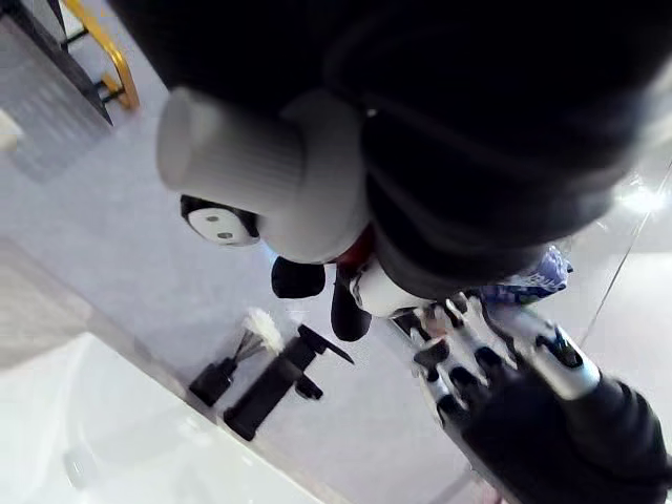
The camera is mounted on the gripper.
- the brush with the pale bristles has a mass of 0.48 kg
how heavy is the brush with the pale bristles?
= it's 0.48 kg.
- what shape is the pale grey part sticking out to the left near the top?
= it's roughly a cylinder.
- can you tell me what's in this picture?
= a robot's silver and black fingers are reaching out near some big black and pale grey parts, with a brush with pale bristles and other items in the background.
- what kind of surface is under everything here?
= it's a smooth, pale grey floor.
- Is the point seen at column 224, row 153 at less than 3 cm from the camera? Return a boolean.
= false
